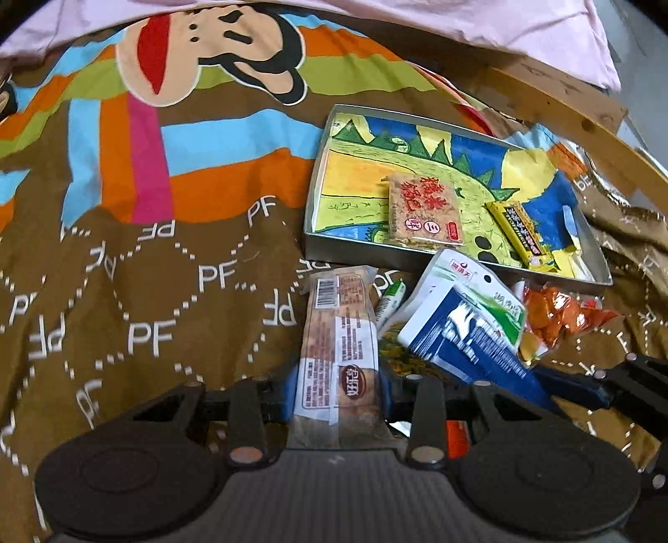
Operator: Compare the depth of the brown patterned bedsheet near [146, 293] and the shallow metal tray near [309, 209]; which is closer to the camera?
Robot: It's the brown patterned bedsheet.
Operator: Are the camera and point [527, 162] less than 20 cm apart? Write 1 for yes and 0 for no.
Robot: 0
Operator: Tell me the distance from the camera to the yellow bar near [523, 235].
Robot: I'd say 30.1 cm.
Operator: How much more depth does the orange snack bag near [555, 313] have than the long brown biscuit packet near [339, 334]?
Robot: 8.6 cm farther.
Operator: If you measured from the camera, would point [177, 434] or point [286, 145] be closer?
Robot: The nearer one is point [177, 434].
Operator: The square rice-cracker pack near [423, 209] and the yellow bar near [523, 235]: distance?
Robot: Just about 12.7 cm.
